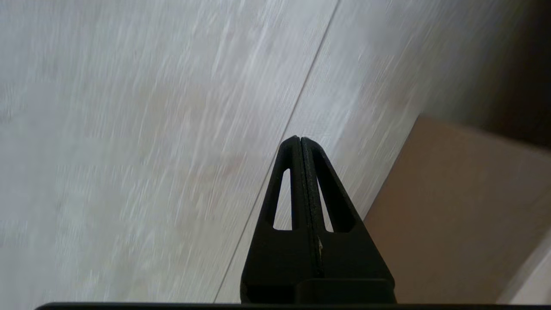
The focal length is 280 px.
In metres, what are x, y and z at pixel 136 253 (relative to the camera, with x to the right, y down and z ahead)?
(-0.117, 0.081, 0.237)

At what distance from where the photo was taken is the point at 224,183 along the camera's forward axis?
22.7 centimetres

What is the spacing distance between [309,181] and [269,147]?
125mm

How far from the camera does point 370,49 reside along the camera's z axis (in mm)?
209

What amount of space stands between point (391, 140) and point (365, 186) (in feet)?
0.151

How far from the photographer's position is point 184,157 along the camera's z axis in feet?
0.708

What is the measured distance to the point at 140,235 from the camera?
23.2 centimetres

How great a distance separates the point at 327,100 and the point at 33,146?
0.216 meters

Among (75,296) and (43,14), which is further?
(75,296)

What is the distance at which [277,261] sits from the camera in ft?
0.241

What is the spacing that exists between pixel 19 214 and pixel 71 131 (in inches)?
3.17

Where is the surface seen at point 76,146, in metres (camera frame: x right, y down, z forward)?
(-0.143, -0.009, 0.201)

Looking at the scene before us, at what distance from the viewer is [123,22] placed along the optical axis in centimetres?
18.0

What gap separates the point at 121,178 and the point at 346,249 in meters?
0.195

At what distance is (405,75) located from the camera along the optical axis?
0.719ft

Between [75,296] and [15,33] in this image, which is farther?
[75,296]

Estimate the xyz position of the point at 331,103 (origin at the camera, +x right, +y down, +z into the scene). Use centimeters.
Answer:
(4.4, -4.3, 21.8)

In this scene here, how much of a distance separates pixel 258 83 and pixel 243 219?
11.3 cm

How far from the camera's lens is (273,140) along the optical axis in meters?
0.221

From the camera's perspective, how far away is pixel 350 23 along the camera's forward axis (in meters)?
0.200
